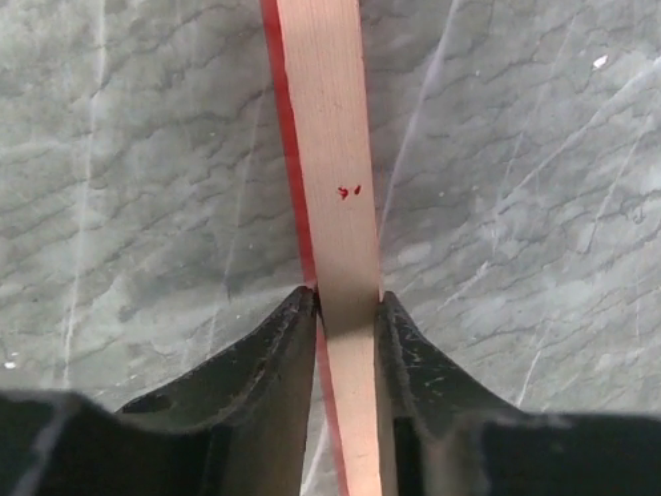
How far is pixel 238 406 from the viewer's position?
7.5 cm

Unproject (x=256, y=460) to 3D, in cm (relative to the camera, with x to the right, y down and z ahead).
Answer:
(-0.8, 2.4, 6.5)

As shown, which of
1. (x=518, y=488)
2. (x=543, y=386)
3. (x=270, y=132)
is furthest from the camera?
(x=543, y=386)

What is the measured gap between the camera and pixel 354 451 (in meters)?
0.17

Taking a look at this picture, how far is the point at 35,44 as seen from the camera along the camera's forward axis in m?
0.12

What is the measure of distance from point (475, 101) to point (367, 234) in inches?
1.84

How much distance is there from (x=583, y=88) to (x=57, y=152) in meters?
0.13

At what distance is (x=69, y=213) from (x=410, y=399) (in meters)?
0.09

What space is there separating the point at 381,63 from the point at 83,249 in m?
0.08

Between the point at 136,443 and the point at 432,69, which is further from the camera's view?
the point at 432,69

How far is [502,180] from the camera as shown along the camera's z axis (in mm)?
162

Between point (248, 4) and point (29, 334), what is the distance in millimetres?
96

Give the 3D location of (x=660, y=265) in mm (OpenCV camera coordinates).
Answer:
(120, 6, 200)

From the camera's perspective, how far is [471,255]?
17.3 centimetres

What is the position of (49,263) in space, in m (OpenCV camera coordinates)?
(-0.066, 0.004, 0.139)

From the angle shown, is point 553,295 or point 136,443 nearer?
point 136,443

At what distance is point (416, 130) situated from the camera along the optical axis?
5.79 inches

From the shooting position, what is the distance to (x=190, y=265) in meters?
0.15

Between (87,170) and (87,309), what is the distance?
3.7cm

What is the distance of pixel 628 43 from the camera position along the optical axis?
0.15 metres

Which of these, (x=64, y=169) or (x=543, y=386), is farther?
(x=543, y=386)

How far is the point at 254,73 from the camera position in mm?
129

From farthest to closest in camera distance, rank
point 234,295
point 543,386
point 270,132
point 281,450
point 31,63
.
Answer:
point 543,386, point 234,295, point 270,132, point 31,63, point 281,450
